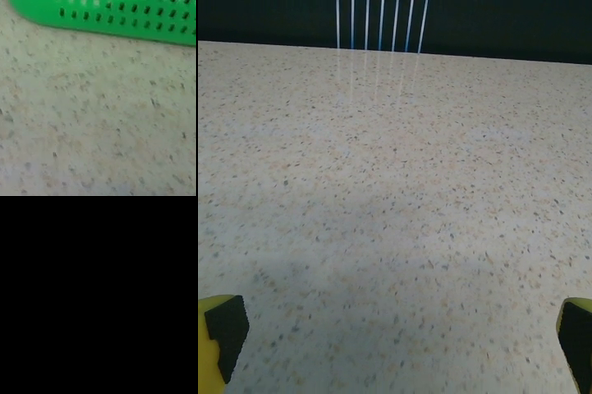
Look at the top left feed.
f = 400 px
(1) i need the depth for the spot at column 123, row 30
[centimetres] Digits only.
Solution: 25.7
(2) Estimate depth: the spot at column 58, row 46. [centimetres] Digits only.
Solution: 25.2
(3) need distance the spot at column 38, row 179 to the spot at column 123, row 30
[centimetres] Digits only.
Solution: 11.6
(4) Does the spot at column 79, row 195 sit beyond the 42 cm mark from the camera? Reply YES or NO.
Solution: NO
